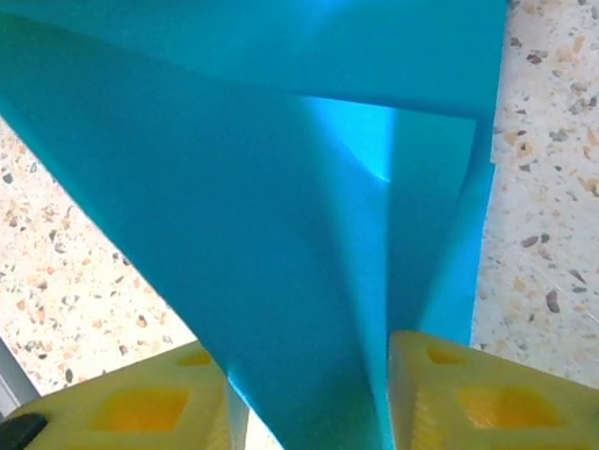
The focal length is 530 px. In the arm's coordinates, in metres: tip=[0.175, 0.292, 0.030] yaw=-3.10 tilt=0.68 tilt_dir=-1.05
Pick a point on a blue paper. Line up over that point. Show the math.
Blue paper: pixel (273, 137)
Going straight down, the gripper lands at: (318, 358)
Error right in the image ≈ -0.002 m
Error up in the image ≈ 0.037 m
Image right, in the arm's axes = (cos(yaw), sin(yaw)) = (cos(-3.10), sin(-3.10)) = (-0.999, -0.042)
Image up, in the arm's axes = (-sin(yaw), cos(yaw)) = (0.042, -0.999)
Move = error right × image right + error up × image up = -0.002 × (-0.999, -0.042) + 0.037 × (0.042, -0.999) = (0.004, -0.037) m
New position = tip + move = (0.175, 0.292) + (0.004, -0.037) = (0.179, 0.255) m
Length of the move = √(0.004² + (-0.037)²) = 0.037 m
Lined up to begin with (within 0.02 m)? 0.037 ≥ 0.02, so no
